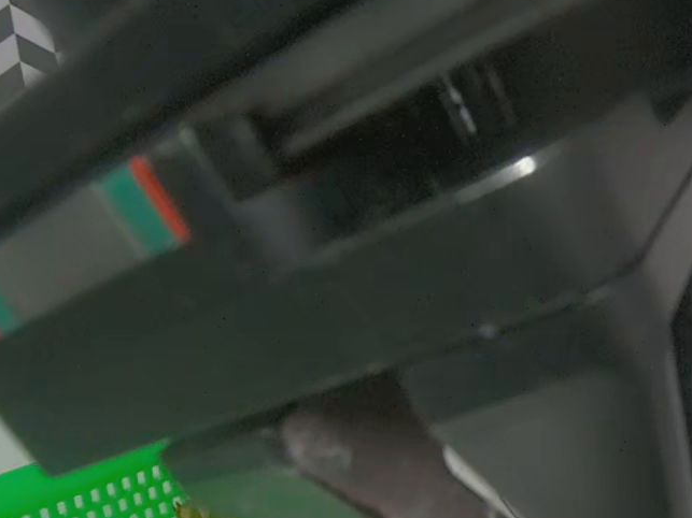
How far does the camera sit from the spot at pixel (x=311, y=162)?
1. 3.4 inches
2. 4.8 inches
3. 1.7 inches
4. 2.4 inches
4
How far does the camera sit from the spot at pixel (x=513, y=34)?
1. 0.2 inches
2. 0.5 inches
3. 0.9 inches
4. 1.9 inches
4
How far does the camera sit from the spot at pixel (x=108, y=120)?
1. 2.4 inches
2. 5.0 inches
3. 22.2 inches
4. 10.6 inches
1
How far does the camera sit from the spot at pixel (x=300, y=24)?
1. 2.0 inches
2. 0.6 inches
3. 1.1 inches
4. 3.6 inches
1
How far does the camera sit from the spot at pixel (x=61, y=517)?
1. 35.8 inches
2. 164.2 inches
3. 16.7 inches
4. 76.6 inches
3
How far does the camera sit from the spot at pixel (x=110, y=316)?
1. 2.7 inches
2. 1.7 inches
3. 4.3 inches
1
